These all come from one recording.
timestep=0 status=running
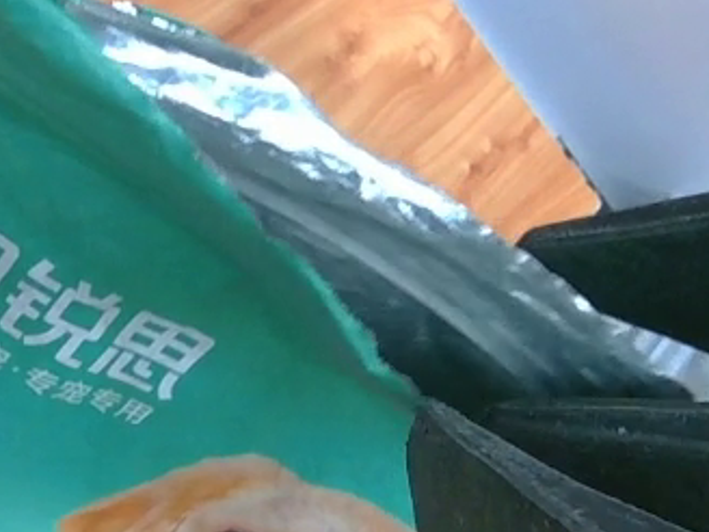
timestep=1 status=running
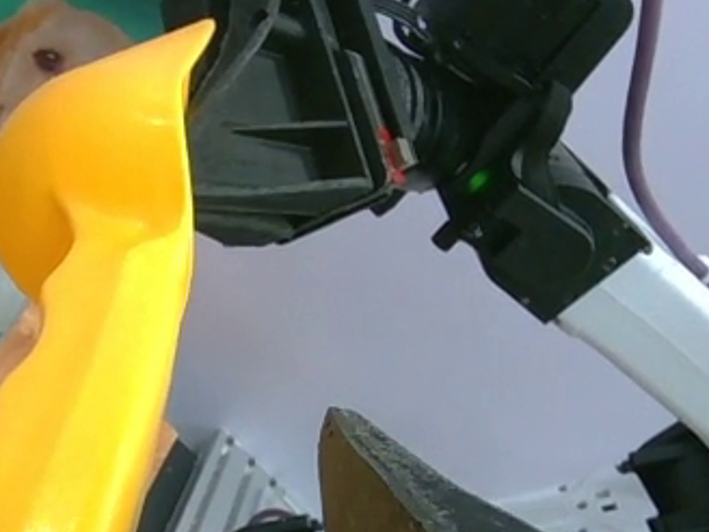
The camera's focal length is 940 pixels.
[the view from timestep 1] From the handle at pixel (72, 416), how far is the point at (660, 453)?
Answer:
roughly 510 mm
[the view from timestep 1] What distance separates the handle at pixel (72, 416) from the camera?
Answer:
Looks like 119 mm.
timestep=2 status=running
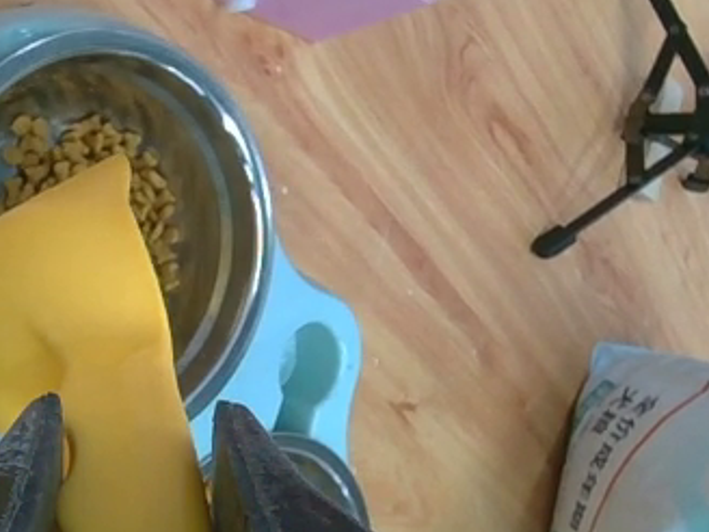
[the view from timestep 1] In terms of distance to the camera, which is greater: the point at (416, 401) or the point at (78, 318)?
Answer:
The point at (416, 401) is the farther one.
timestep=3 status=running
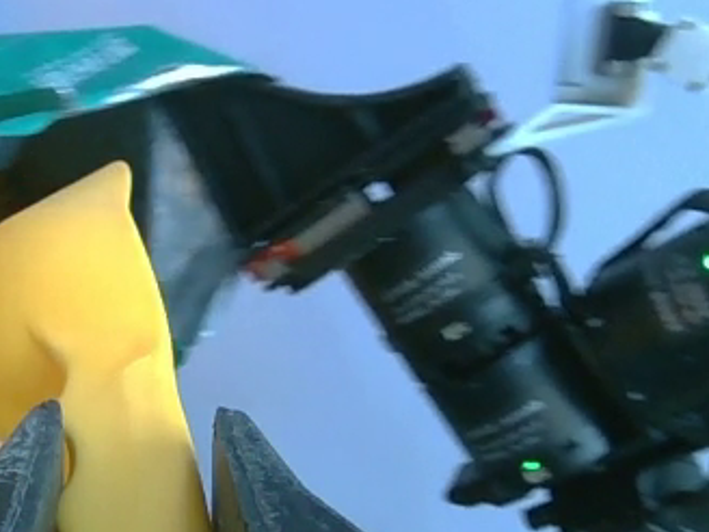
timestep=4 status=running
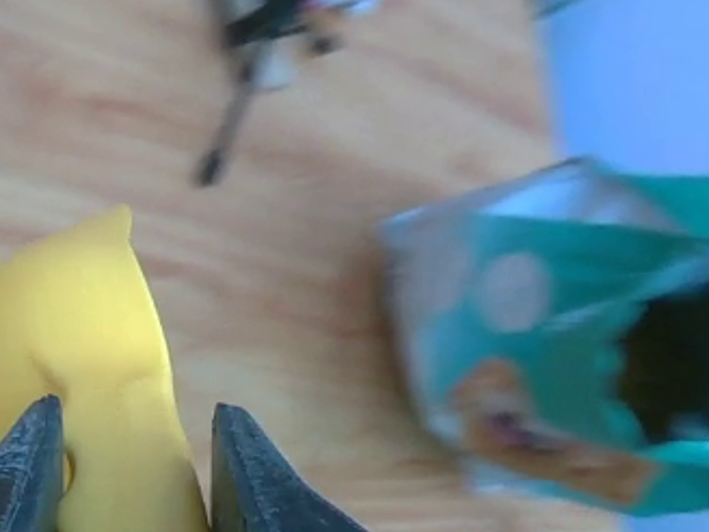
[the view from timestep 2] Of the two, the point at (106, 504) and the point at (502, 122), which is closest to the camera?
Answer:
The point at (106, 504) is closer.
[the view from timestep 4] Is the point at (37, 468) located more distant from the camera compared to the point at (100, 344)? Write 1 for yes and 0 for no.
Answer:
0
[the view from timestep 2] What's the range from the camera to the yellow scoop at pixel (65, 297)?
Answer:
It's 175 mm away.
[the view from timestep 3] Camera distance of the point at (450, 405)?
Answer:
That's 347 mm.
